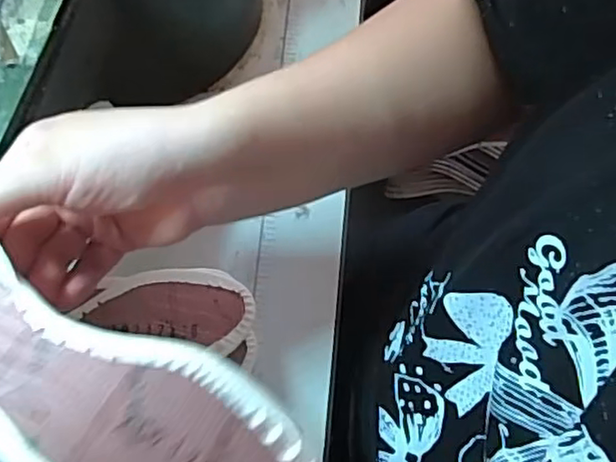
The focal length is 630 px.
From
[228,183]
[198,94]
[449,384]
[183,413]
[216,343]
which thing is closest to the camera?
[183,413]

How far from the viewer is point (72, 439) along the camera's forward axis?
239 millimetres

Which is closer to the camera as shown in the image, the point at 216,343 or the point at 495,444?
the point at 495,444

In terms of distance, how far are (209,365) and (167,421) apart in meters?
0.03

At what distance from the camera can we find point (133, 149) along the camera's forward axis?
0.901ft

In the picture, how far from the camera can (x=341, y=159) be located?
0.33 meters

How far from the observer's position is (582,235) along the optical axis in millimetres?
232

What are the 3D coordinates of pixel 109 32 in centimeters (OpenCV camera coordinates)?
(-15.2, -15.1, 48.5)

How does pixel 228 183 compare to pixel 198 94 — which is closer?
pixel 228 183

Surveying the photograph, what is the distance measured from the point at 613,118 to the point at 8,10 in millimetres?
294

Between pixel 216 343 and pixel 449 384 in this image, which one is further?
pixel 216 343

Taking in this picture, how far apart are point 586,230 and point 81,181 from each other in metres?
0.20

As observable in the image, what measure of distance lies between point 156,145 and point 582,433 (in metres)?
0.20

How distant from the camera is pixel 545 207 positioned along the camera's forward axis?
9.68 inches

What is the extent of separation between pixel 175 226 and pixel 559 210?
0.568 feet

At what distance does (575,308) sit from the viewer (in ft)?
0.78

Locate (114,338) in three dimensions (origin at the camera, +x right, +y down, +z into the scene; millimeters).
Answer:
(-79, 44, 255)

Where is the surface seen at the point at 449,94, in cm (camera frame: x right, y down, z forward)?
(7.6, -7.3, 34.0)

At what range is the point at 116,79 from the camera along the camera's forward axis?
490mm

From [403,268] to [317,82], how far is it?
0.25 meters

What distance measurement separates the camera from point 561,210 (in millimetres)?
239

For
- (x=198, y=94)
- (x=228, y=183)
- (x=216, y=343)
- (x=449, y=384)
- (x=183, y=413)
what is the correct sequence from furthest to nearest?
(x=198, y=94), (x=216, y=343), (x=449, y=384), (x=228, y=183), (x=183, y=413)

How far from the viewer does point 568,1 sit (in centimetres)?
29.0
